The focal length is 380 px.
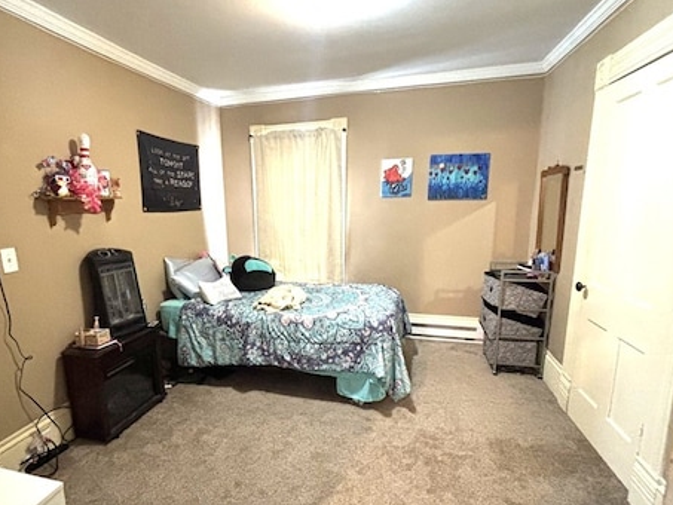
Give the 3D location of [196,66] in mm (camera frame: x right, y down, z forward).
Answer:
(-1190, -1550, 3170)

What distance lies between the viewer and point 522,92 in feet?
12.3

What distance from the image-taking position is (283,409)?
259 cm

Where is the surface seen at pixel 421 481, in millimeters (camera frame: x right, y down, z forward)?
(411, 1160, 1930)

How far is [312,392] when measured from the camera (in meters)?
2.84

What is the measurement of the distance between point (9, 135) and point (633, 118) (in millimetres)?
3244

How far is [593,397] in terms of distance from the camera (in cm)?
239

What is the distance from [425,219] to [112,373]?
3096 millimetres

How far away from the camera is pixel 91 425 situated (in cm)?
210

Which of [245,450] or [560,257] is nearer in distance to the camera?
[245,450]

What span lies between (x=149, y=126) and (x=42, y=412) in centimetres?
225

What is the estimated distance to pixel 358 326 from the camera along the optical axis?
2.59m

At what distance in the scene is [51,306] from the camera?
2094 mm

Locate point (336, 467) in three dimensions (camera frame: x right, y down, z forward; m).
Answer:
(-0.01, 1.16, 2.01)

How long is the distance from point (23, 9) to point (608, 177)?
3.38 metres

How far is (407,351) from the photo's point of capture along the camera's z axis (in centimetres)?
366

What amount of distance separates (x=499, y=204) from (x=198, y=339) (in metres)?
3.02

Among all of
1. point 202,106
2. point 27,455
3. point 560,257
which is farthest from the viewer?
point 202,106

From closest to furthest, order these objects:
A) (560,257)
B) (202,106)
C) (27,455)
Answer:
(27,455) → (560,257) → (202,106)

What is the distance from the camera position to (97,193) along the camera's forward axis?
2332 mm

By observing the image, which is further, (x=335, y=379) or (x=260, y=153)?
(x=260, y=153)

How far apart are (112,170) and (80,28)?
877 millimetres

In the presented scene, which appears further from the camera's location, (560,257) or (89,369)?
(560,257)
